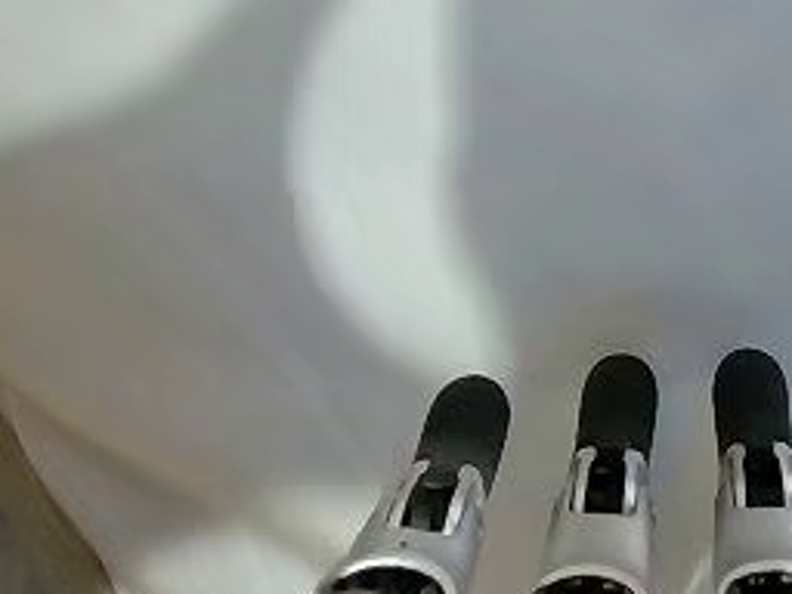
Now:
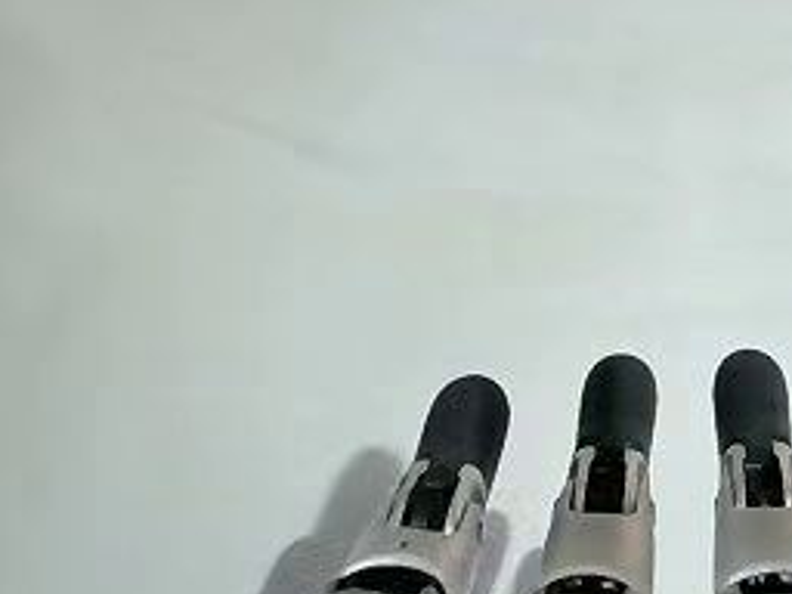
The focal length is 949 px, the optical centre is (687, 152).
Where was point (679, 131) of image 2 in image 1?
out of view
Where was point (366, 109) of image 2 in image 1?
out of view
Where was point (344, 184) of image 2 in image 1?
out of view
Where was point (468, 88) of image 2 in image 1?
out of view
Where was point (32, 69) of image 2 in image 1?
out of view
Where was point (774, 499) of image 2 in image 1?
on the gripper
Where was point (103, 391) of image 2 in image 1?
out of view
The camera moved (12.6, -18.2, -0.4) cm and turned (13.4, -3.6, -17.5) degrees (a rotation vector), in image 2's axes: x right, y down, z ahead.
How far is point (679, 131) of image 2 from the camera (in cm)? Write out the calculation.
Match in image 1: out of view, so can't triangulate
Depth ≈ 41.8 cm
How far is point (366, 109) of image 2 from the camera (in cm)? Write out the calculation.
Match in image 1: out of view, so can't triangulate
Depth ≈ 33.8 cm
